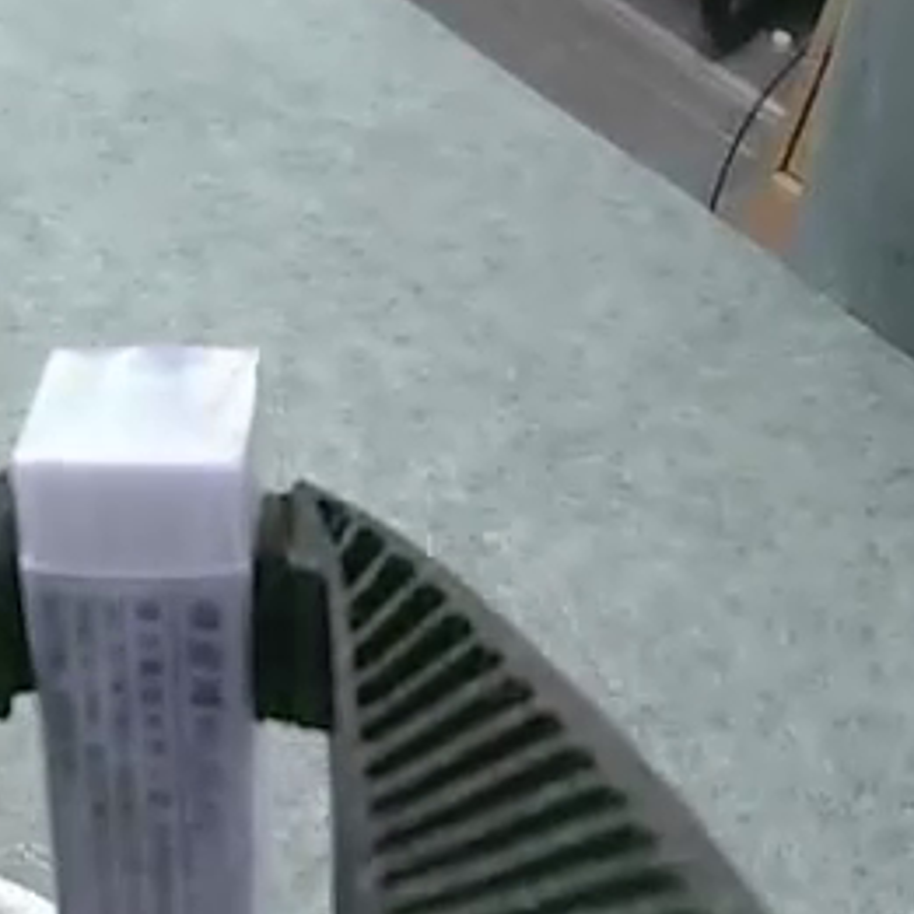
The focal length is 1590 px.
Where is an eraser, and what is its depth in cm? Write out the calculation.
Pixel: (134, 807)
Endpoints: (44, 716), (255, 715)
Size in the image = √((255 − 44)² + (716 − 715)²) = 211 px
Real size ≈ 1.7 cm
Distance from the camera = focal length × real size / size in the image = 1590 × 1.7 / 211 = 12.8 cm
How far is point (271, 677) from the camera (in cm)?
12.8
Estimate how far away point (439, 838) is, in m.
0.092
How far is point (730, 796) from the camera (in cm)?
41.9
